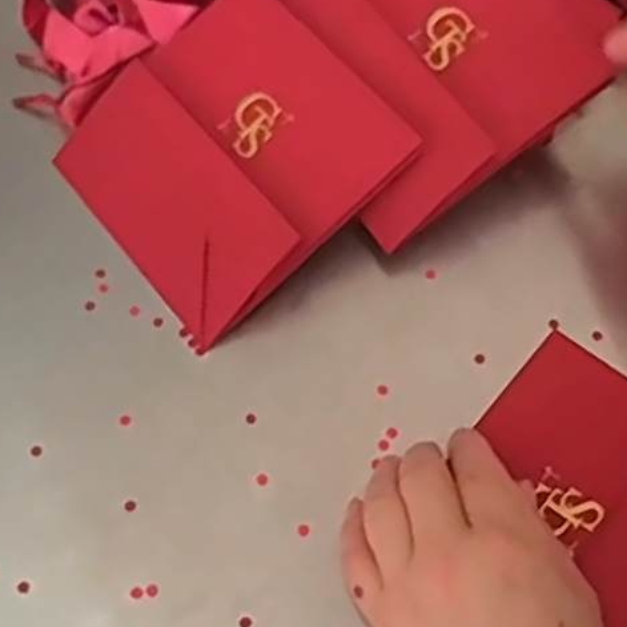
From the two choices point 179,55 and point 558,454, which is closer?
point 558,454

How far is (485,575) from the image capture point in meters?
0.313

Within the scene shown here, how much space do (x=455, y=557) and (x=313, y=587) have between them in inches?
3.15

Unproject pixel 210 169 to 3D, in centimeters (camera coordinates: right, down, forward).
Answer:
(-4.8, -6.8, 44.6)

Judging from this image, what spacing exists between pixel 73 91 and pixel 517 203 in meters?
0.236

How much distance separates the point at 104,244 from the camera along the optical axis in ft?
1.527

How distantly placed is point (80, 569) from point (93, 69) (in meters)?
0.262

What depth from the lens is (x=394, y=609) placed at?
0.335 m

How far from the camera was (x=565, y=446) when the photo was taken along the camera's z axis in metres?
0.390

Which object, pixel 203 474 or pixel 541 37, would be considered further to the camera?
pixel 541 37

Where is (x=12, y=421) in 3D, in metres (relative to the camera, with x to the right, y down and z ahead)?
(-0.133, 0.049, 0.423)

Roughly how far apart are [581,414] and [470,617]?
0.122 metres

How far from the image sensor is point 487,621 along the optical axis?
311mm

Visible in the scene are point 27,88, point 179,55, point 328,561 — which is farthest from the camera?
point 27,88

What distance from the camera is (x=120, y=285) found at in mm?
454

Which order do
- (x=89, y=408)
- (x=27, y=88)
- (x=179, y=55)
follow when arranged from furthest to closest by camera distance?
(x=27, y=88), (x=179, y=55), (x=89, y=408)

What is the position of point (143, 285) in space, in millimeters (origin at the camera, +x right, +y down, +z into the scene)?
(-81, -13, 452)

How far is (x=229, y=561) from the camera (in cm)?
38.6

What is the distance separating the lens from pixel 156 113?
0.465 meters

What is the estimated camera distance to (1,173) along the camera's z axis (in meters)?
0.493

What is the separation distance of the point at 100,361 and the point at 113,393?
0.70 inches

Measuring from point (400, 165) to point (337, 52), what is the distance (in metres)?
0.070

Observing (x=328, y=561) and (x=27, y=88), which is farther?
(x=27, y=88)
